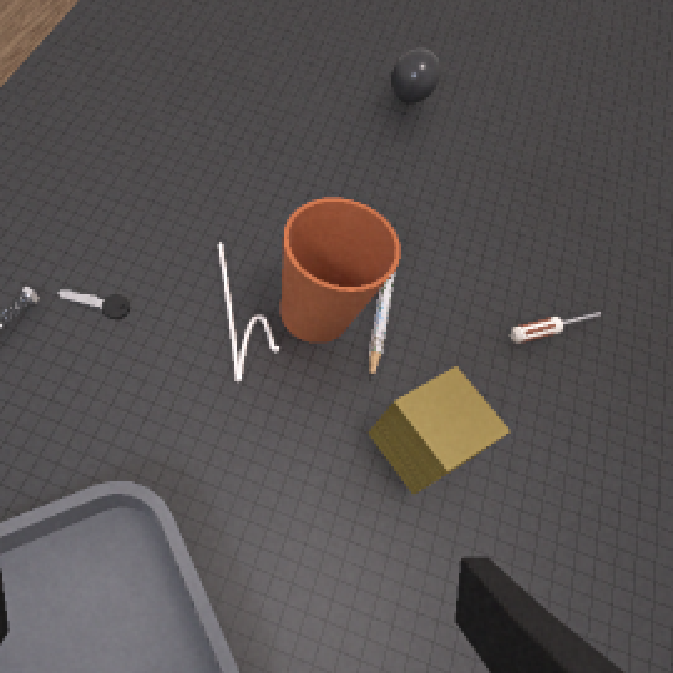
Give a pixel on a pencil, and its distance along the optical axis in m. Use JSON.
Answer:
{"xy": [380, 325], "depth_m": 0.420}

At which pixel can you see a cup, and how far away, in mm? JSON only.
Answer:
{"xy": [340, 257], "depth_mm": 411}

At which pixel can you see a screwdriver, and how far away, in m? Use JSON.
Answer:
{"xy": [544, 327], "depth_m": 0.451}

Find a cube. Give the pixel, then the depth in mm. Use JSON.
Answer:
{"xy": [437, 429], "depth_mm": 336}

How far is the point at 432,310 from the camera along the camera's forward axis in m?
0.452

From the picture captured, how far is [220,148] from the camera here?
492 mm

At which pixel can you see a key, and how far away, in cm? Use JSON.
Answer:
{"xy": [108, 305], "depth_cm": 37.7}

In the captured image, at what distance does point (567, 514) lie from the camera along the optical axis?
1.265ft

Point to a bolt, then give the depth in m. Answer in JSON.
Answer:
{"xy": [8, 315], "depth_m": 0.347}

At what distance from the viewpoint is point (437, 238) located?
494mm

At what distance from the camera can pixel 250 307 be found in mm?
411

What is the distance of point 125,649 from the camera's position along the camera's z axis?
10.38 inches

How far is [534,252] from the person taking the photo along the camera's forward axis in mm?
511
